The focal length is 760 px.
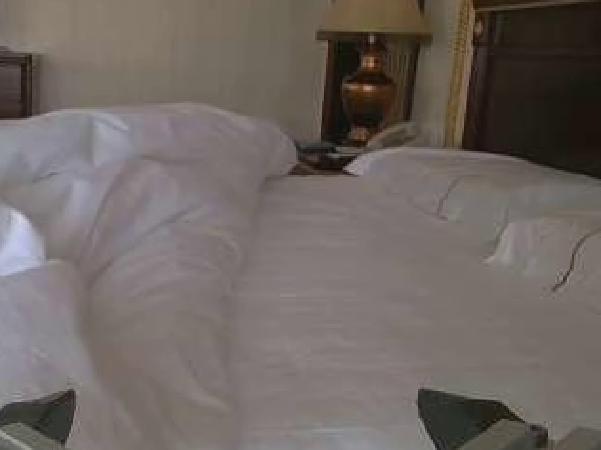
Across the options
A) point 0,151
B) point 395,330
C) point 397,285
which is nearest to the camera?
point 0,151

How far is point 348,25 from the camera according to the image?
2.831 meters

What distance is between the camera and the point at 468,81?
257.8cm

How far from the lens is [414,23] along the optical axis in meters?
2.842

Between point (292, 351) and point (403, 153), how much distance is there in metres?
1.377

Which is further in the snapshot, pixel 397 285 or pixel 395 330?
pixel 397 285

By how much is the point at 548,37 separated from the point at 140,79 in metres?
2.381

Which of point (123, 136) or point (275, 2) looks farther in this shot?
point (275, 2)

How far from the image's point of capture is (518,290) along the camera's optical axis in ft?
4.163

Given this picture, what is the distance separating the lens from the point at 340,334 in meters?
0.989

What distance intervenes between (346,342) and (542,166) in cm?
122.5

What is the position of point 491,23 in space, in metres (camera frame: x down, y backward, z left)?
(-0.630, -2.451, -0.590)

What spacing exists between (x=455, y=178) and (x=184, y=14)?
8.249 feet

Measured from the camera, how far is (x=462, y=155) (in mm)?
2130

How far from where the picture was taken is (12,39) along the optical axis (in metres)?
3.745

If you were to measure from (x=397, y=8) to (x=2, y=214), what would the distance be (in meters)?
2.493

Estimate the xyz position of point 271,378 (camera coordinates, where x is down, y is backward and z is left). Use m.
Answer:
(0.167, -0.820, 0.032)

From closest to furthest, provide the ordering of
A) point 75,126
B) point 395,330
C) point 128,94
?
point 75,126 → point 395,330 → point 128,94

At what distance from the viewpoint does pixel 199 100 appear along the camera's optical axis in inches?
160.90

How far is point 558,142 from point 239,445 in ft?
5.536

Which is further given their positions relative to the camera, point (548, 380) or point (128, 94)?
point (128, 94)

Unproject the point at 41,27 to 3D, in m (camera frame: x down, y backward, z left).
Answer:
(-1.024, -3.772, 1.341)

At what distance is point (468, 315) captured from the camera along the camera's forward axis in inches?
44.12
